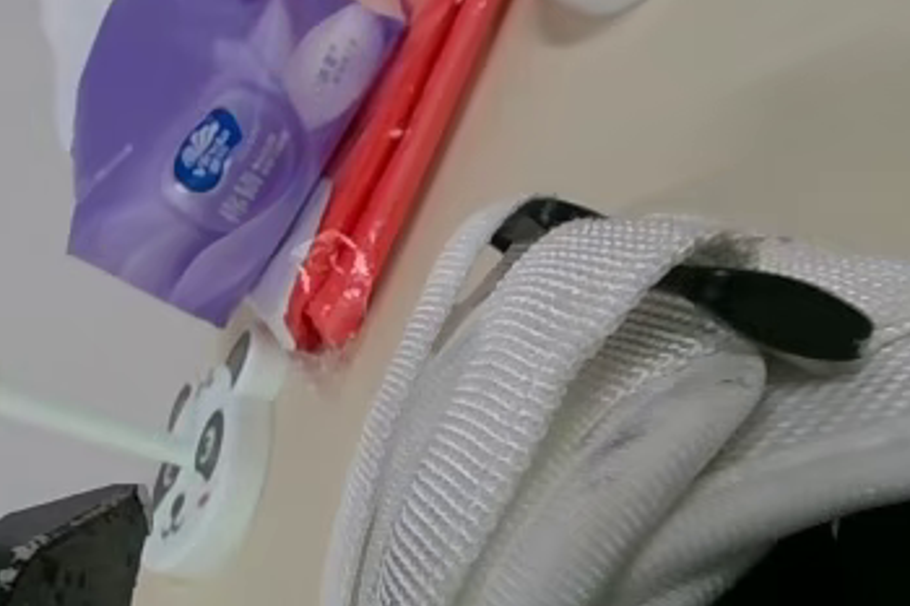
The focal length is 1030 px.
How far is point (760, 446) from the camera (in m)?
0.07
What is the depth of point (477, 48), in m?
0.29
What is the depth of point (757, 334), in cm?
7.3
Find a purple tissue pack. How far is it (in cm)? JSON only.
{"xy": [250, 32], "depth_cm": 29.5}
